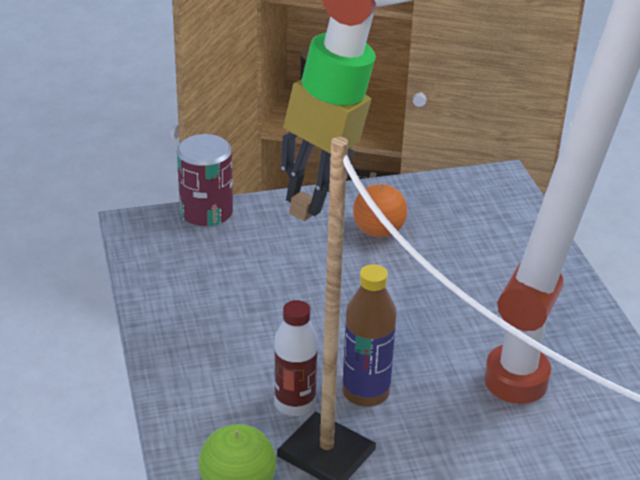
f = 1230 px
For the log: distance between the cube @ (x=301, y=206) and the bottle @ (x=369, y=340)?
A. 0.7 m
B. 1.3 m
C. 0.4 m
D. 0.2 m
-> D.
Could you tell me how far apart the can @ (x=205, y=180) and the spot at (x=360, y=334) really are?
A. 0.8 m
B. 0.4 m
-> B.
When you look at this photo, can you tell me which of the two, the can @ (x=205, y=180) or the bottle @ (x=369, y=340), is positioned farther away from the camera that took it?
A. the can
B. the bottle
-> A.
What distance separates the cube @ (x=301, y=206) from the camera?
A. 0.9 m
B. 2.4 m
C. 1.4 m
D. 4.1 m
-> C.
What's the z-distance of the spot at (x=519, y=362) from the camera?
A. 2.2 m
B. 1.4 m
-> B.
What distance is the spot at (x=62, y=94) from the camera at?
A. 3.4 m
B. 25.4 m
C. 12.9 m
D. 6.6 m
-> A.
Need depth of the spot at (x=254, y=370) from the camera.
A. 2.5 m
B. 1.5 m
-> B.
Tell me whether the spot at (x=529, y=95) is closer to the camera than the spot at (x=545, y=265).
A. No
B. Yes
-> A.
